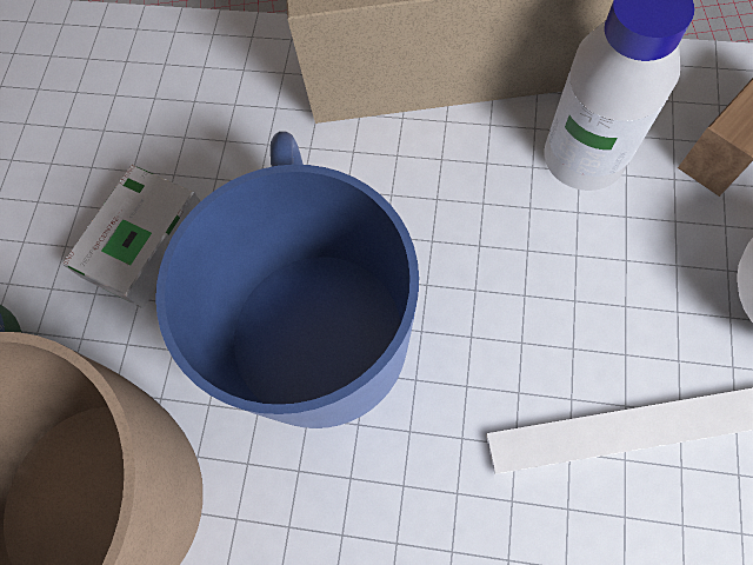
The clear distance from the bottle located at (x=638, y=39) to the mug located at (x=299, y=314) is 102 mm.
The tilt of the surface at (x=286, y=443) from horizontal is 0 degrees.
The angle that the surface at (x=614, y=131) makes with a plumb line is 0 degrees.
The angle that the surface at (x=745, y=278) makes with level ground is 86 degrees.
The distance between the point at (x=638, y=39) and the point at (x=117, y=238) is 252 mm.
